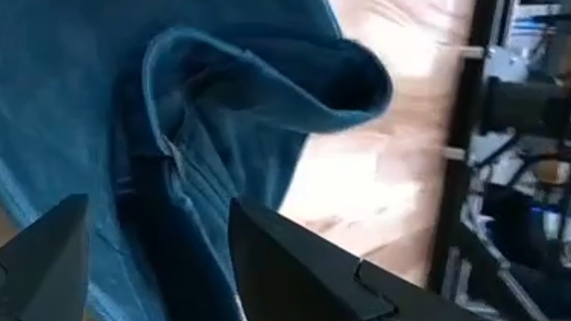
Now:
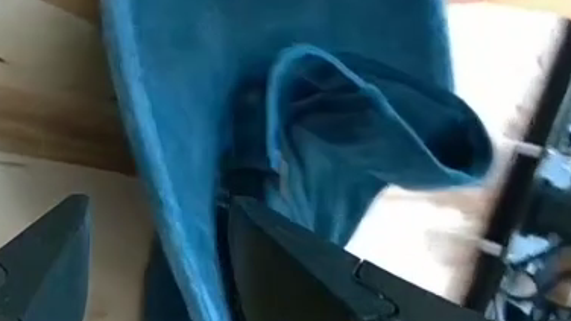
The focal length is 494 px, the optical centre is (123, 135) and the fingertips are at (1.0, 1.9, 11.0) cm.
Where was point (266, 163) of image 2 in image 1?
[156, 149]
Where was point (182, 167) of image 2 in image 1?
[71, 172]
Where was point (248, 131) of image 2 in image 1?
[135, 122]
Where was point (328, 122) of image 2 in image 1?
[225, 91]
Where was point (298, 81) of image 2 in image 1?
[185, 60]
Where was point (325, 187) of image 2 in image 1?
[250, 147]
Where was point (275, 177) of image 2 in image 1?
[171, 159]
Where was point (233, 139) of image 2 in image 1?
[123, 132]
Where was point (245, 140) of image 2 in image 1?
[134, 131]
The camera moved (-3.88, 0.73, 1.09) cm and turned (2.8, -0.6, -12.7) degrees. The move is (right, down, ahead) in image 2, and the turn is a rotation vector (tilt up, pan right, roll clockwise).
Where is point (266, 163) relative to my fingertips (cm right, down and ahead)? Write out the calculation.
Same point in image 1: (156, 149)
Lens distortion: small
Corrected for the turn = (156, 149) rotated by (-2.8, 0.6, 12.7) degrees = (155, 181)
Shift in x = 155 - 266 = -111 px
Pixels from centre = 155 - 123 = 32 px
Depth = (focal length * move right - pixels from centre * move ahead) / shift = (494 * (-3.88) - 32 * 1.09) / (-111) = (-1916.72 - 34.88) / (-111) = -1951.6 / (-111) = 17.6 cm
Right of the camera = (x - centre x) * depth / focal length = (266 - 123) * 17.6 / 494 = 5.1 cm
Down from the camera = (y - centre y) * depth / focal length = (163 - 135) * 17.6 / 494 = 1.0 cm
From the fingertips = (right, down, depth) - fingertips = (5.1, 1.0, 17.6) - (1.0, 1.9, 11.0) = (4.1, -0.9, 6.6) cm
Between the fingers? no
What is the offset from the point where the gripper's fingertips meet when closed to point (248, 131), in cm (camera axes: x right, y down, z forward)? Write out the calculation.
Same point in image 1: (135, 122)
Lens distortion: small
Corrected for the turn = (135, 122) rotated by (-2.8, 0.6, 12.7) degrees = (140, 149)
Shift in x = 140 - 248 = -108 px
Pixels from centre = 140 - 123 = 17 px
Depth = (focal length * move right - pixels from centre * move ahead) / shift = (494 * (-3.88) - 17 * 1.09) / (-108) = (-1916.72 - 18.53) / (-108) = -1935.25 / (-108) = 17.9 cm
Right of the camera = (x - centre x) * depth / focal length = (248 - 123) * 17.9 / 494 = 4.5 cm
Down from the camera = (y - centre y) * depth / focal length = (131 - 135) * 17.9 / 494 = -0.1 cm
From the fingertips = (right, down, depth) - fingertips = (4.5, -0.1, 17.9) - (1.0, 1.9, 11.0) = (3.5, -2.0, 6.9) cm
Between the fingers? no
